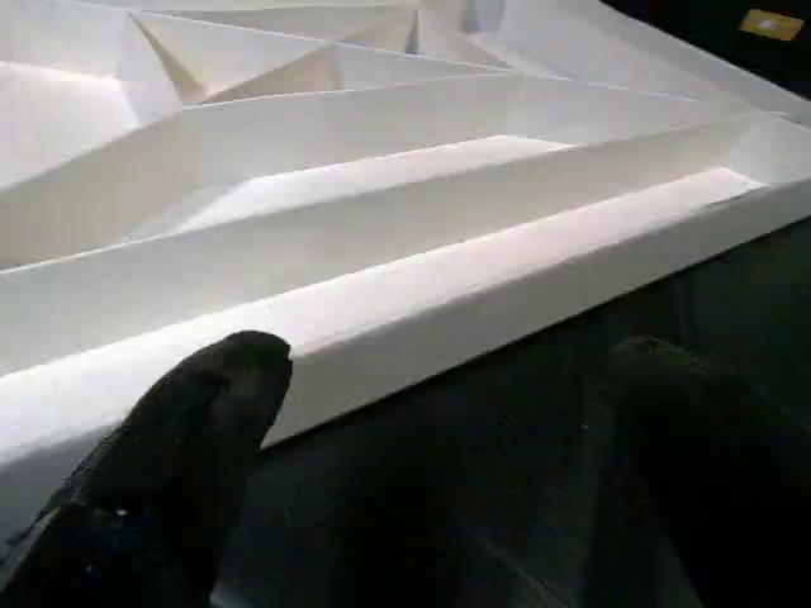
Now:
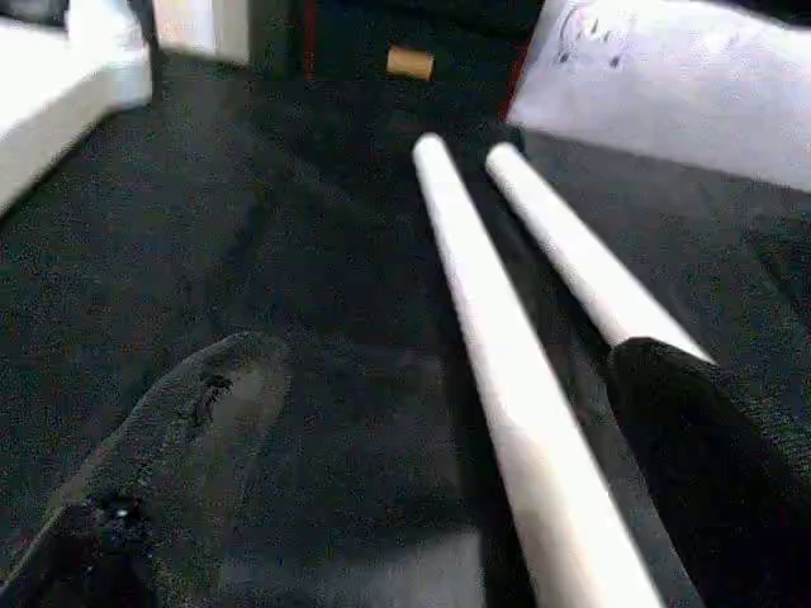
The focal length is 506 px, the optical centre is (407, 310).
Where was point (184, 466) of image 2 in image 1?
on the gripper
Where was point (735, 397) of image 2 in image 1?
on the gripper
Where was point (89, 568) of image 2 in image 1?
on the gripper
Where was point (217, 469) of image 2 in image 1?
on the gripper
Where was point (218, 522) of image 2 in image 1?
on the gripper
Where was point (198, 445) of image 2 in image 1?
on the gripper
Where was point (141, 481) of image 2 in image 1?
on the gripper
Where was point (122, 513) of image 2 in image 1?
on the gripper
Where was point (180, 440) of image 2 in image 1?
on the gripper
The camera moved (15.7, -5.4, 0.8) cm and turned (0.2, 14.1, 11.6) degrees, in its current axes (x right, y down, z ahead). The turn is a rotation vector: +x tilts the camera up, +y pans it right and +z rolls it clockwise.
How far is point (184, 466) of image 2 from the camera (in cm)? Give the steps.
Same point in image 1: it moves with the camera, so can't triangulate
Estimated depth ≈ 6.5 cm
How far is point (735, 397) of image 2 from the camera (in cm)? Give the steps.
Same point in image 1: it moves with the camera, so can't triangulate
Estimated depth ≈ 7.5 cm
